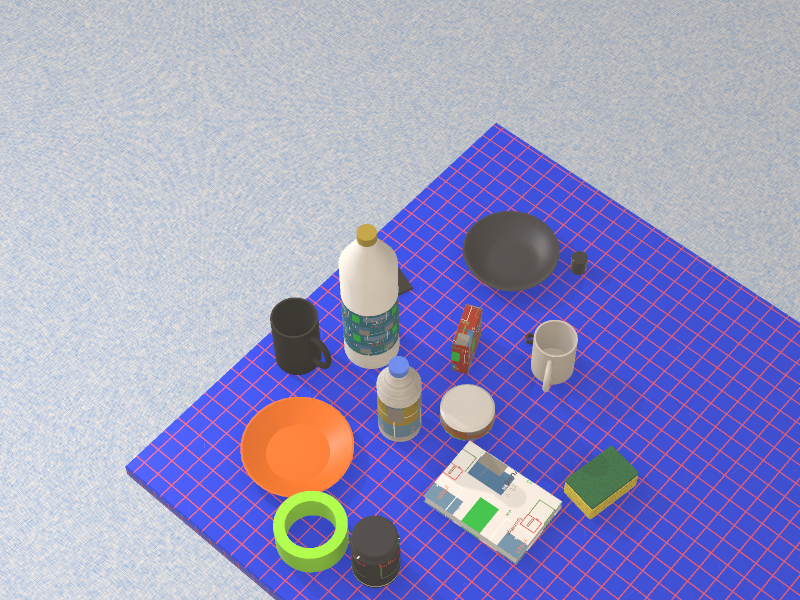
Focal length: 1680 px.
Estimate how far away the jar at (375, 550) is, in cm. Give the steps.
Real size ≈ 6.8 cm
Edges: (351, 552), (399, 550)
Size in pixels = sqrt((399 - 351)^2 + (552 - 550)^2) = 48 px
Depth = focal length * real size / size in pixels = 1680 * 6.8 / 48 = 238.0 cm
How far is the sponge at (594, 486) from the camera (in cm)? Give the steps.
Real size ≈ 10.2 cm
Edges: (574, 502), (627, 461)
Size in pixels = sqrt((627 - 574)^2 + (502 - 461)^2) = 67 px
Depth = focal length * real size / size in pixels = 1680 * 10.2 / 67 = 255.8 cm
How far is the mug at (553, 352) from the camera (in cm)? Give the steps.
Real size ≈ 10.0 cm
Edges: (550, 384), (557, 320)
Size in pixels = sqrt((557 - 550)^2 + (384 - 320)^2) = 64 px
Depth = focal length * real size / size in pixels = 1680 * 10.0 / 64 = 262.5 cm
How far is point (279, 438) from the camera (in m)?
2.588
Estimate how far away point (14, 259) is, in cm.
376.6
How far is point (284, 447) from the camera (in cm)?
258.0
